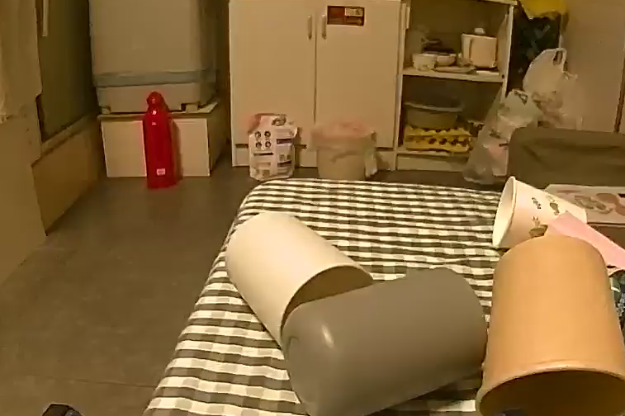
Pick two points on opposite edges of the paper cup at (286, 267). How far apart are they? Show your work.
Physical size ≈ 6.7 cm
Edge pixels: (243, 298), (324, 240)
Size in the image = √((324 − 243)² + (298 − 240)²) = 100 px
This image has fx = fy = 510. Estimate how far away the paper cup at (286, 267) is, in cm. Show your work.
Distance from the camera = focal length × physical size ÷ size in the image = 510 × 6.7 ÷ 100 = 34.2 cm
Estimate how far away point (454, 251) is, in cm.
46.2
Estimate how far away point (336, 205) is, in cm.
55.5
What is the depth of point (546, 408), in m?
0.26
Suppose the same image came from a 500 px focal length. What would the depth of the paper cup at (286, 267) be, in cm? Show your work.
Distance from the camera = focal length × physical size ÷ size in the image = 500 × 6.7 ÷ 100 = 33.5 cm
